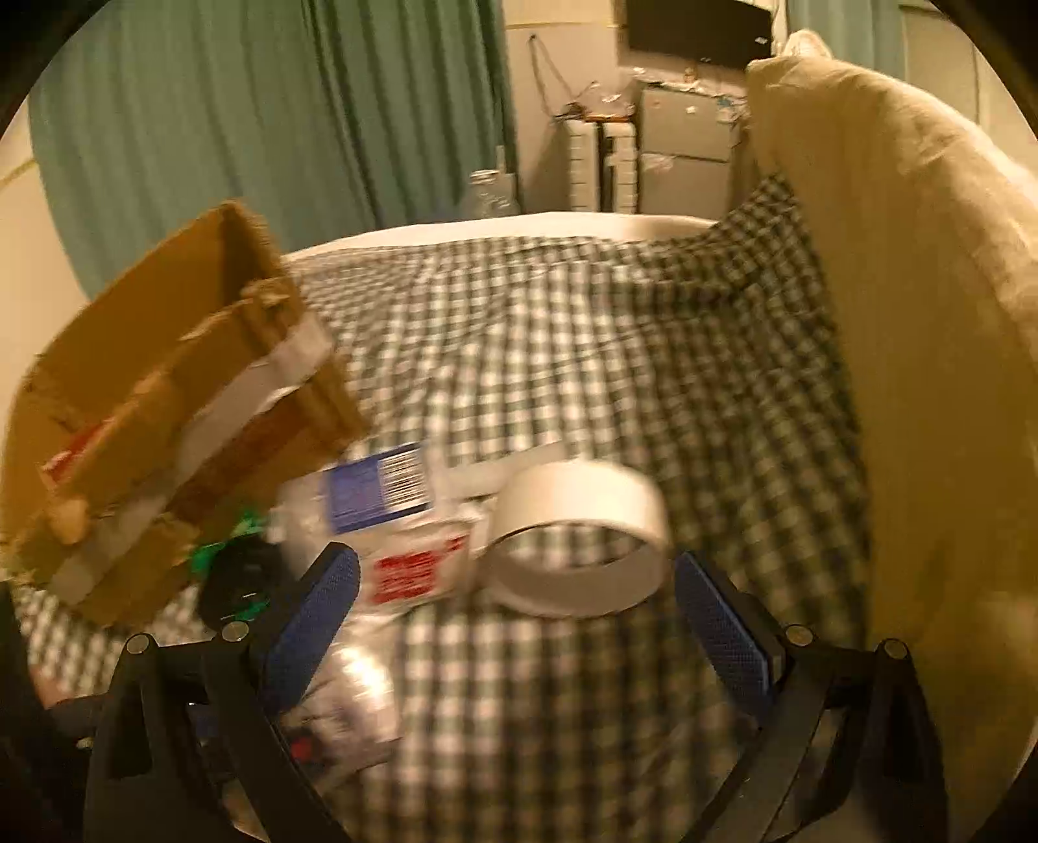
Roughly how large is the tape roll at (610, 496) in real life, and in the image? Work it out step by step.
Actual size ≈ 6.7 cm
Opposite edges: (488, 537), (669, 541)
Apparent size = √((669 - 488)² + (541 - 537)²) = 181 px
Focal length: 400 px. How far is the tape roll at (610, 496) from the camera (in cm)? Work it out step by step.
Distance from the camera = focal length × actual size / apparent size = 400 × 6.7 / 181 = 14.8 cm
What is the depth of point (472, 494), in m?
0.232
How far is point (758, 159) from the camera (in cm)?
31.3
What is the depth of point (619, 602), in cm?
18.2
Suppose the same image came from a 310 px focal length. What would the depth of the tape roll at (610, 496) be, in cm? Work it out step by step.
Distance from the camera = focal length × actual size / apparent size = 310 × 6.7 / 181 = 11.5 cm
